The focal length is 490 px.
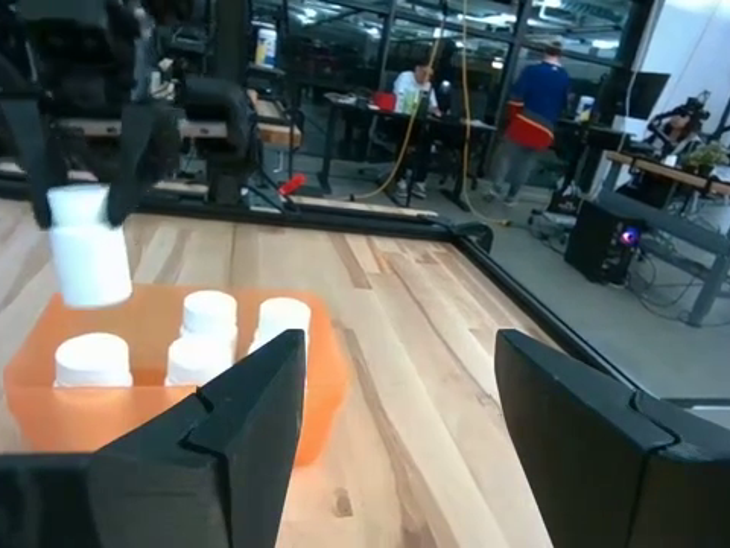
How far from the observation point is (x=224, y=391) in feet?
0.249

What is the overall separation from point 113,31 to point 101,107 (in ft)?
0.158

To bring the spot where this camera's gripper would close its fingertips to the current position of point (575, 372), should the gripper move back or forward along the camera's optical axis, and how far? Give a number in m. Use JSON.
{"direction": "back", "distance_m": 0.029}

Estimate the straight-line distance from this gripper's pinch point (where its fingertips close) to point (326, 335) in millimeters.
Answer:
243

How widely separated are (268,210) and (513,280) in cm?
36.9

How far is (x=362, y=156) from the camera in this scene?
13.193 ft

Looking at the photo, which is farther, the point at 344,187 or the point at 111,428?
the point at 344,187

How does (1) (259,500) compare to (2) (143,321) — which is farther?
(2) (143,321)

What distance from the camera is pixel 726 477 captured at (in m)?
0.047

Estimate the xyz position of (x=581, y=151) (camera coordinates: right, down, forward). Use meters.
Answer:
(1.596, -0.902, 3.634)

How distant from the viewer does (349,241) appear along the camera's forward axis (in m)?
0.749

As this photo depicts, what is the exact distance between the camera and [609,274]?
132.07 inches

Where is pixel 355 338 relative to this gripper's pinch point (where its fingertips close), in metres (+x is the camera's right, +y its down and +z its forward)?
(-0.020, 0.044, 0.370)

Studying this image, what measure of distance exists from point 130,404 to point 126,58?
0.704 ft

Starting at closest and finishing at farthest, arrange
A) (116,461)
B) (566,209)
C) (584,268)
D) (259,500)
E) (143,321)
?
(116,461) → (259,500) → (143,321) → (584,268) → (566,209)

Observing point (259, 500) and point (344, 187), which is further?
point (344, 187)

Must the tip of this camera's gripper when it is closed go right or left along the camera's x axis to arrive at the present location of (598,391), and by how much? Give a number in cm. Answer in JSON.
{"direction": "right", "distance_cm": 2.4}

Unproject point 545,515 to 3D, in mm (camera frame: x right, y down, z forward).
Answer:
(31, 42, 85)

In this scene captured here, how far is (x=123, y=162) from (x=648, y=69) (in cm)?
424.1

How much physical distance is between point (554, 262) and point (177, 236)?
11.567ft

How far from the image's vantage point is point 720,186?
8.945ft

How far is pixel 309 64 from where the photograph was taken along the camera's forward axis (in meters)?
3.777

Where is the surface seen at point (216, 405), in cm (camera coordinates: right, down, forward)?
(-2.1, 1.9, 7.1)

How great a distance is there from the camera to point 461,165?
171.94 inches

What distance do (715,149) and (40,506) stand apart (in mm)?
3818

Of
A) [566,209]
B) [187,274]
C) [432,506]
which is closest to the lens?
[432,506]

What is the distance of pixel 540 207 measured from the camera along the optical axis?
15.195 feet
